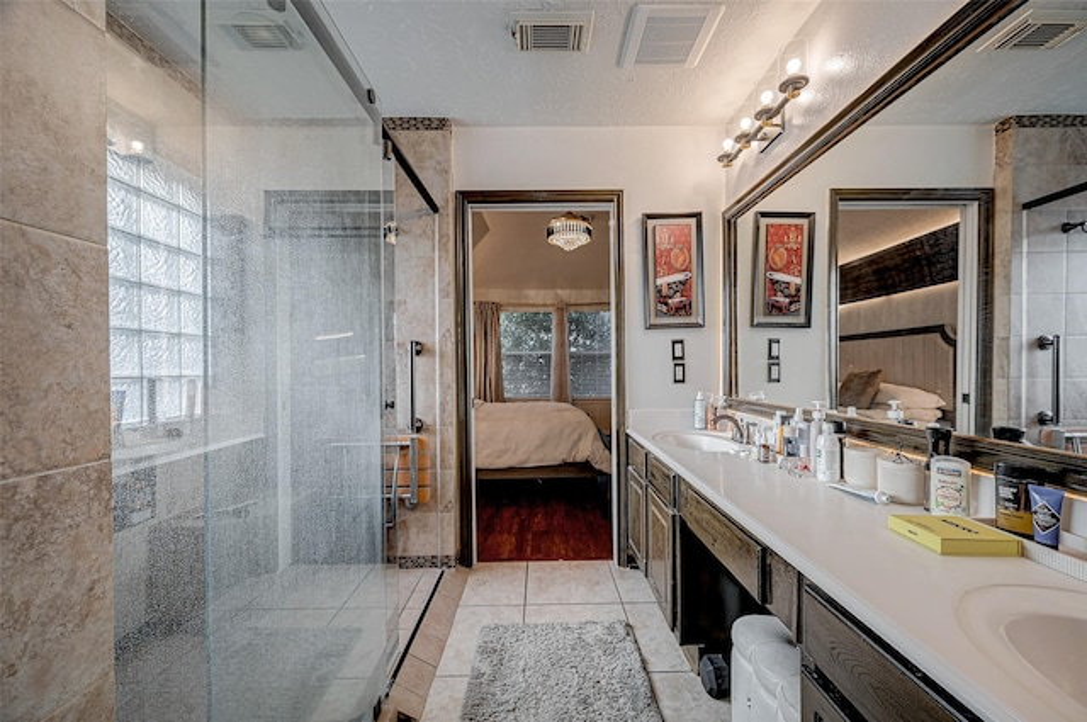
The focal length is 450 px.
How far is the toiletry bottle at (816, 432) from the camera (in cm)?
159.1
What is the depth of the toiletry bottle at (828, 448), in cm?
144.9
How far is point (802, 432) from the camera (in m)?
1.629
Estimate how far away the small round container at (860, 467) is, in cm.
134.7
